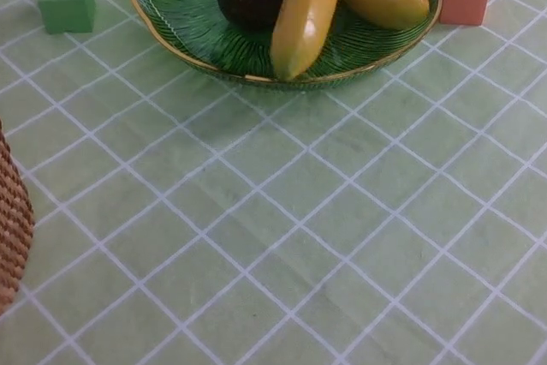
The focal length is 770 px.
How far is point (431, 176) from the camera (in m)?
0.497
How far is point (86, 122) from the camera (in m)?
0.521
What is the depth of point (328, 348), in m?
0.415
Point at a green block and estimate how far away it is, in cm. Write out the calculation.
Location: (64, 0)
Edges: (38, 3), (95, 2)
Apparent span = √((95 - 38)² + (3 - 2)²) = 57 px
True span ≈ 4.0 cm
Depth = focal length × true span / apparent span = 770 × 4.0 / 57 = 54.0 cm
